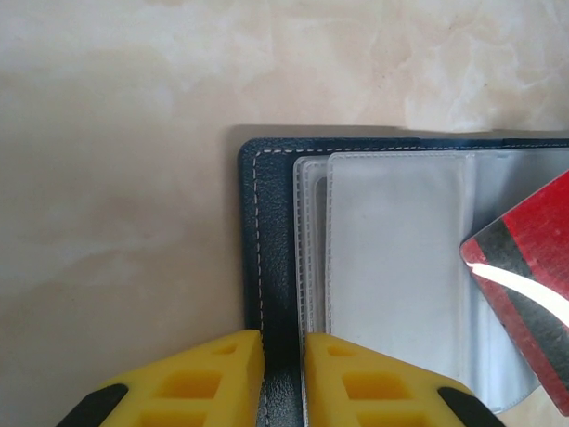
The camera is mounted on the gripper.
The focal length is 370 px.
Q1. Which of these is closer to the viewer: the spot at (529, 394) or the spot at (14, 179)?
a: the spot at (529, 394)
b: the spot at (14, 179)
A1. b: the spot at (14, 179)

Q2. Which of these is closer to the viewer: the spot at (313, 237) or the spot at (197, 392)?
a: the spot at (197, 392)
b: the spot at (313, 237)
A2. a: the spot at (197, 392)

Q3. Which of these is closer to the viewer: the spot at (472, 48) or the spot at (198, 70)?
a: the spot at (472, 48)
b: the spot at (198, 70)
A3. b: the spot at (198, 70)

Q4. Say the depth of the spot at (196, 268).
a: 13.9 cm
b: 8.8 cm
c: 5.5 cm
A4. b: 8.8 cm

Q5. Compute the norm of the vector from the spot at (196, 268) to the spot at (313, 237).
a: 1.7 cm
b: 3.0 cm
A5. b: 3.0 cm

